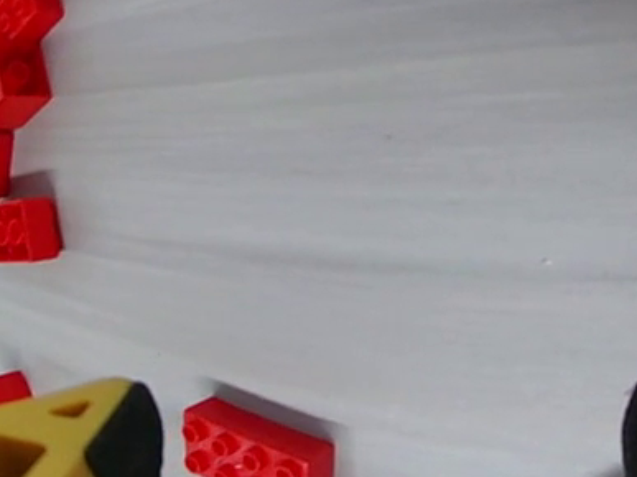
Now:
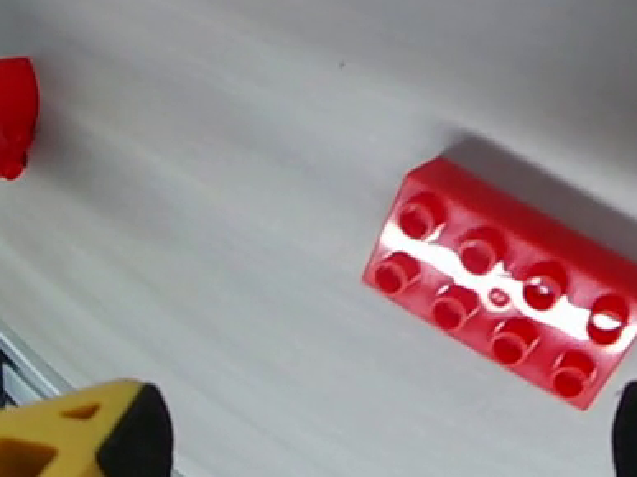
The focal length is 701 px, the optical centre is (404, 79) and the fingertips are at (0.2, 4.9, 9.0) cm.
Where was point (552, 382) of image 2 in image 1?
out of view
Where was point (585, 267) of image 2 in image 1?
[273, 446]
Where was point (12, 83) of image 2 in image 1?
[13, 388]
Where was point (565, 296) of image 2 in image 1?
[267, 463]
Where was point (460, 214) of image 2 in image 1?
[213, 427]
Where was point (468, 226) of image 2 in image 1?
[217, 433]
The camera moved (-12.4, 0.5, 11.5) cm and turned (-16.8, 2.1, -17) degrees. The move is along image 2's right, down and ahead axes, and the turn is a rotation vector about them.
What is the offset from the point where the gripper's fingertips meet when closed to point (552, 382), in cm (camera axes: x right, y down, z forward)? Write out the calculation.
In image 1: out of view, so can't triangulate
Estimated depth: about 13.8 cm
Right of the camera: about 3.2 cm
Down from the camera: about 6.6 cm
From the fingertips = (right, down, depth) - fingertips = (3.2, 6.6, 13.8) - (0.2, 4.9, 9.0) = (3.0, 1.7, 4.8) cm
Is that point where the fingertips would close? no
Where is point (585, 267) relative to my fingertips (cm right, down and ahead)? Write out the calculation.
In image 1: (273, 446)
Lens distortion: too large to triangulate
Estimated depth: about 14.0 cm
Right of the camera: about 3.8 cm
Down from the camera: about 4.0 cm
From the fingertips = (right, down, depth) - fingertips = (3.8, 4.0, 14.0) - (0.2, 4.9, 9.0) = (3.6, -0.9, 5.0) cm
Is that point where the fingertips would close? no
